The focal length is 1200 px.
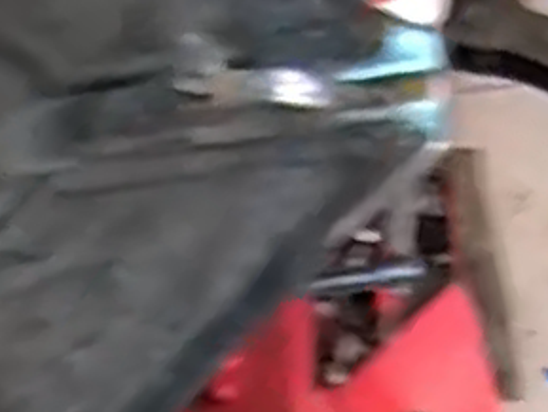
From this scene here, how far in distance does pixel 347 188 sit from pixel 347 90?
0.257 feet

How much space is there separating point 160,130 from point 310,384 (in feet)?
0.86

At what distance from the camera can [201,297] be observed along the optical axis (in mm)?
811

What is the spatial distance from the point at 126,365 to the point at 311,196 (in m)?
0.16

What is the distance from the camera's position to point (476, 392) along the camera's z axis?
4.090 ft

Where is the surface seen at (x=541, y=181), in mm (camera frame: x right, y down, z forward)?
(379, -34, 1685)

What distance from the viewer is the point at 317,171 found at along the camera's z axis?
2.729 ft

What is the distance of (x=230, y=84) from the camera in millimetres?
855

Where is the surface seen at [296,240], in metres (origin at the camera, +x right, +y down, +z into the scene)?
(0.016, 0.023, 0.813)

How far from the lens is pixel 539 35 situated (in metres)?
1.29

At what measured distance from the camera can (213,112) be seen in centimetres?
85.4

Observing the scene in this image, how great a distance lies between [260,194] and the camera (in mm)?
829

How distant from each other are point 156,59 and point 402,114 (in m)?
0.18

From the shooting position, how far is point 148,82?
2.864 feet

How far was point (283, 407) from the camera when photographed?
984mm

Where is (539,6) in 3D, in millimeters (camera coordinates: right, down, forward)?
(286, -216, 1275)
